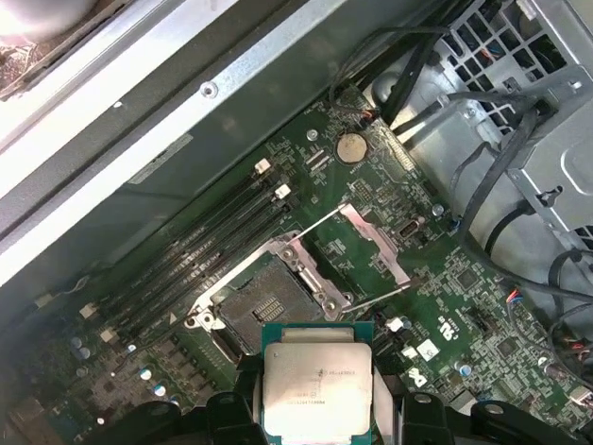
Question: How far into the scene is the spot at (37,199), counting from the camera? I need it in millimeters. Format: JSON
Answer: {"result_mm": 106}

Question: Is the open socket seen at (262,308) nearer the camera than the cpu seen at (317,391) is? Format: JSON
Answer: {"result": false}

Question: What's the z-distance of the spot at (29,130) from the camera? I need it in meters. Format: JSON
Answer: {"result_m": 0.275}

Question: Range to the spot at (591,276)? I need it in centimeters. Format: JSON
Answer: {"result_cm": 28.5}

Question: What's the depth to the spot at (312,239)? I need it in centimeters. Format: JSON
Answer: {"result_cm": 26.1}

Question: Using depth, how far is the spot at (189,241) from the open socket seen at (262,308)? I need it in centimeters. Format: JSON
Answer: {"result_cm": 6.9}

